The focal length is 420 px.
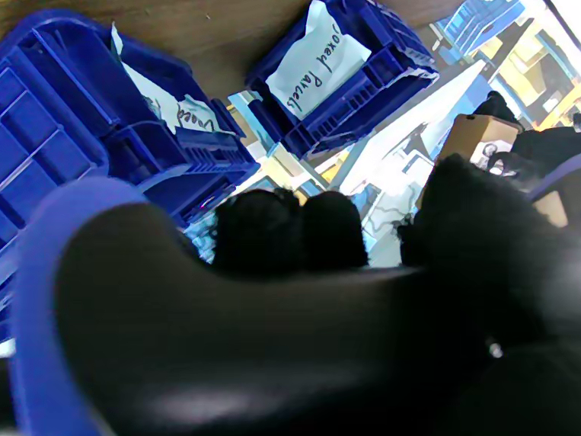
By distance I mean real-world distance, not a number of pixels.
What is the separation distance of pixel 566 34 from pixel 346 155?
73.9 centimetres

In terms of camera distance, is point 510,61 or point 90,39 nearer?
point 90,39

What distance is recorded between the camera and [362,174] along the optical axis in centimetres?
77.4

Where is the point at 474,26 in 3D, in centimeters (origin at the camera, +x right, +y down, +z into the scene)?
(48.6, -50.4, 105.3)

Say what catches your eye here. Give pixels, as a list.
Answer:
- scanner [253,341]

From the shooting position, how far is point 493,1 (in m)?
1.03

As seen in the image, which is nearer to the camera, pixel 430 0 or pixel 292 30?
pixel 292 30

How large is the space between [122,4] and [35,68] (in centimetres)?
11.9

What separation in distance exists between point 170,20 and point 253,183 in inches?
11.87

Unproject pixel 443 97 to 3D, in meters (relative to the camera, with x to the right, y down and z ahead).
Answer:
(0.369, -0.290, 0.971)

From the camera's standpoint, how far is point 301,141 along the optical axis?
1.882ft

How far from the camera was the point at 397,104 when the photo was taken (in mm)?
756

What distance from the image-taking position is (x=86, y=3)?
1.028 feet

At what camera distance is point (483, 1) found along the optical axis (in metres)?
1.04

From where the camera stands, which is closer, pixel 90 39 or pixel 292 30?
pixel 90 39

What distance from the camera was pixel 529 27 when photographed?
3.369 feet

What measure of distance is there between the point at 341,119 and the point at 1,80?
0.37 metres

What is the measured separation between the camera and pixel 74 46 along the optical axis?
295mm
